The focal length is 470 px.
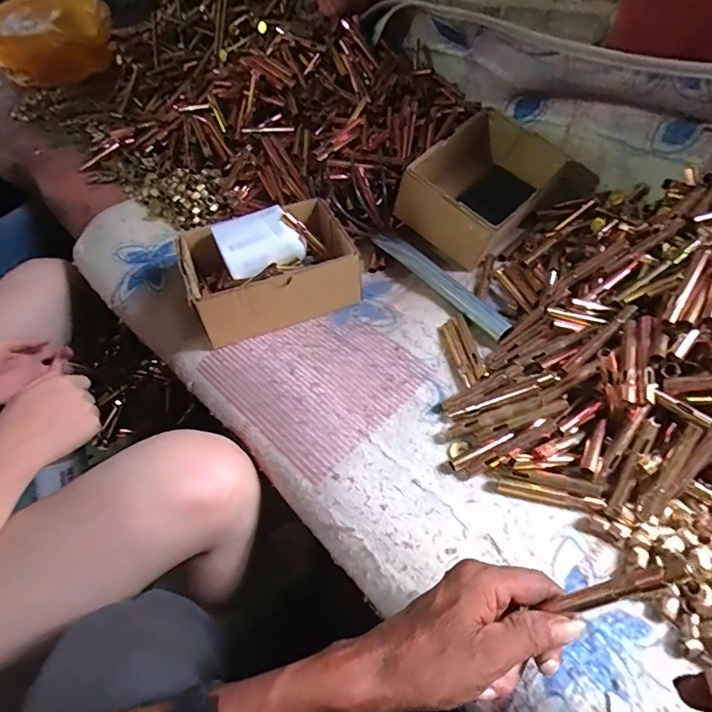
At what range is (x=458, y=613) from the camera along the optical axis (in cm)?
26.5

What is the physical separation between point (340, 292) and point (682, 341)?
1.069ft

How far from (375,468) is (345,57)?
617 millimetres

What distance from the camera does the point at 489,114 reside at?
1.988 feet

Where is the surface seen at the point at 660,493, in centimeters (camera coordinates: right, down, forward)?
(23.4, 10.6, 35.9)

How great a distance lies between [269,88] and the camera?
68.7 cm

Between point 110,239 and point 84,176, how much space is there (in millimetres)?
224

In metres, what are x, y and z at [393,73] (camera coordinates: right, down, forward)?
(0.057, -0.425, 0.701)

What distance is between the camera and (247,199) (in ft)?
2.220

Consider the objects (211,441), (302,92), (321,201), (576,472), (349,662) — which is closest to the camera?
(349,662)

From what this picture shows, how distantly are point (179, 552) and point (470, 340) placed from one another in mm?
349

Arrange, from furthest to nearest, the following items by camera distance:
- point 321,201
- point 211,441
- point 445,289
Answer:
point 321,201 → point 445,289 → point 211,441

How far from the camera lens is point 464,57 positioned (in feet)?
2.358

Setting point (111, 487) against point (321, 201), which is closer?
point (111, 487)

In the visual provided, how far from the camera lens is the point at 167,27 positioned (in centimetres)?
87.1

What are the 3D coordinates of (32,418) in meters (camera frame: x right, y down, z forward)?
(-0.320, 0.061, 0.462)

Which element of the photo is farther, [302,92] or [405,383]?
[302,92]

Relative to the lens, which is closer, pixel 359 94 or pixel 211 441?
pixel 211 441

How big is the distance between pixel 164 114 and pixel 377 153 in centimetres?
42.6

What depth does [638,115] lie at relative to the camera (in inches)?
23.66

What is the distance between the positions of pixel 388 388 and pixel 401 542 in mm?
153

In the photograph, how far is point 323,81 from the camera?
2.276 feet

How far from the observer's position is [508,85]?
2.161 ft
